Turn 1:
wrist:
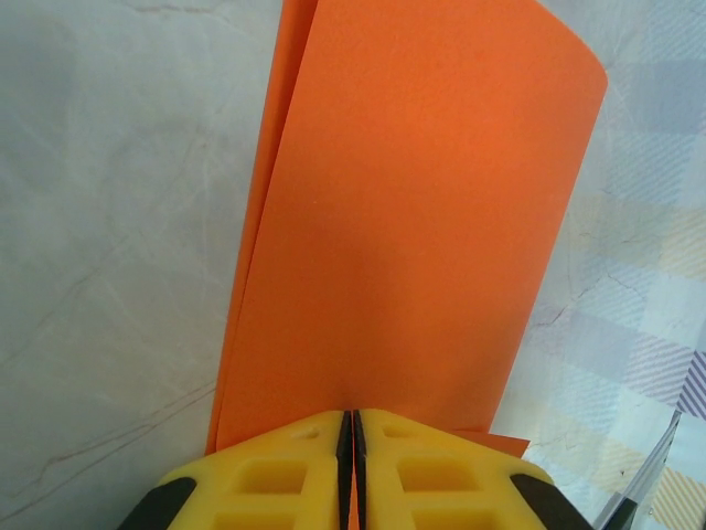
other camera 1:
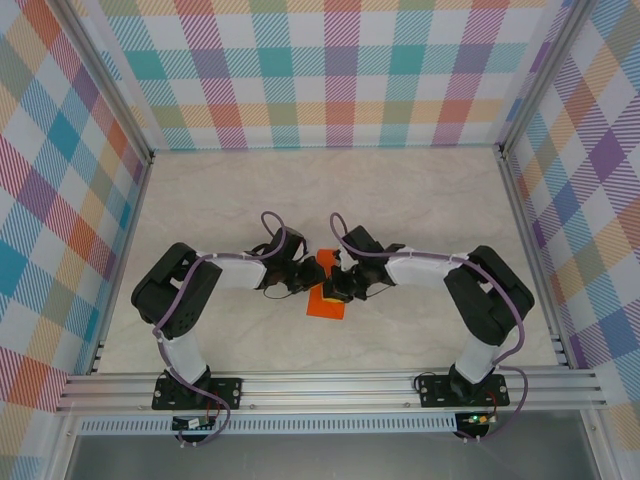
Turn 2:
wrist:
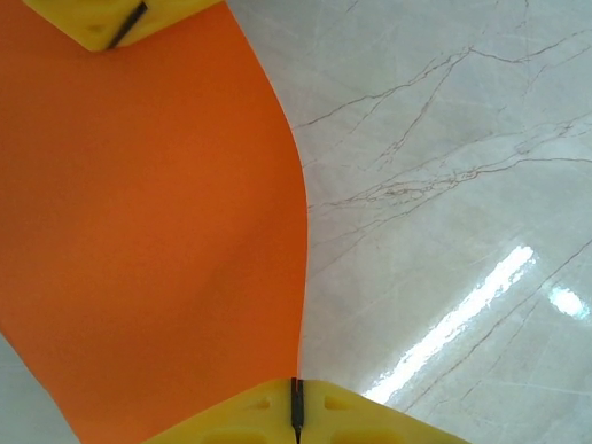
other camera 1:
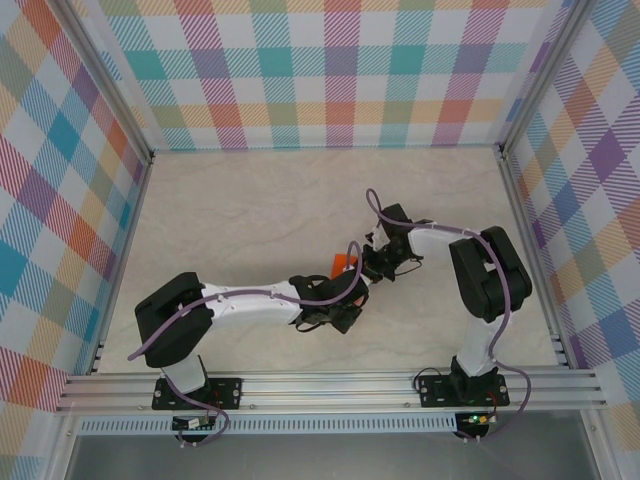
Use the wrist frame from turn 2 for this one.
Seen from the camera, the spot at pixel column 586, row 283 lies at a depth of 0.138 m.
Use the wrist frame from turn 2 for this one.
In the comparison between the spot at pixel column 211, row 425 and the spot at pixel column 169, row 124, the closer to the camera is the spot at pixel column 211, row 425.
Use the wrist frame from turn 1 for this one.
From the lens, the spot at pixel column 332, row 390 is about 0.087 m away.
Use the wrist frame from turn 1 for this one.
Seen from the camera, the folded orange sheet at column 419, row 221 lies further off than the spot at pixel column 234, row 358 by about 0.021 m.
